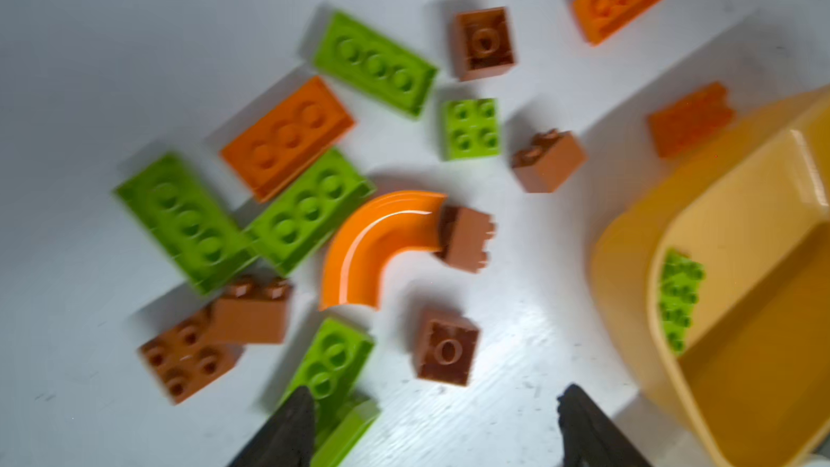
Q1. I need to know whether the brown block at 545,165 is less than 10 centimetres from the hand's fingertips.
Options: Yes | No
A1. No

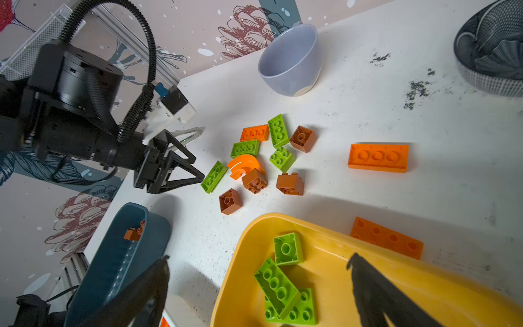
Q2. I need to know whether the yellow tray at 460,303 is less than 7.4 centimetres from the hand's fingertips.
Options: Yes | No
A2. No

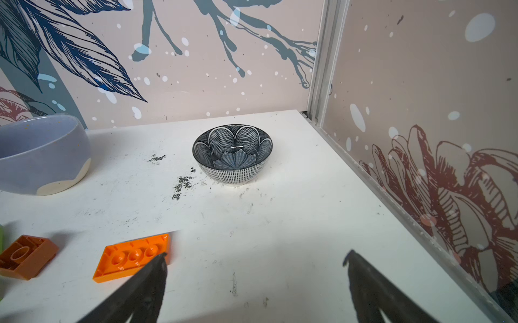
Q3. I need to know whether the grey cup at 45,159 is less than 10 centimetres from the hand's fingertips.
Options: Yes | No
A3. No

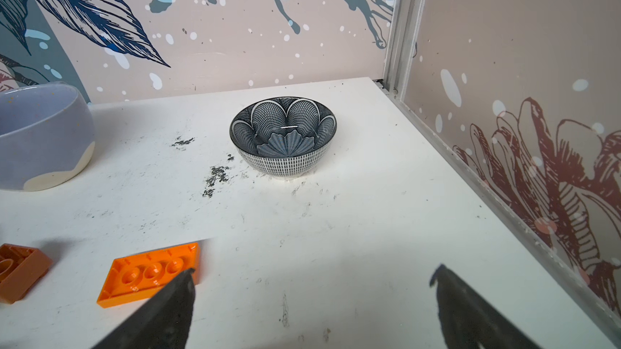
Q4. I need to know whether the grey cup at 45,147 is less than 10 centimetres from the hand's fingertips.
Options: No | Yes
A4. No

